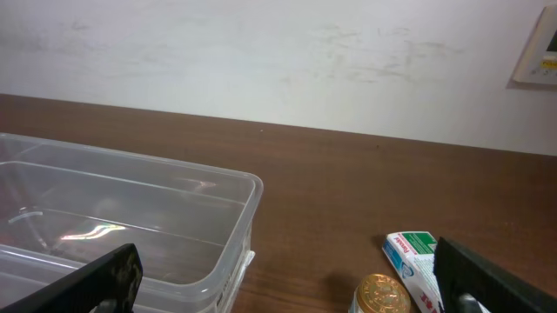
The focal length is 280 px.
[request] To grab the gold-capped jar, should the gripper move toward the right or left side of the image?
[reply] right
[request] Is nudging the gold-capped jar to the right in the camera frame the way to close the gap between it and the gripper?
[reply] no
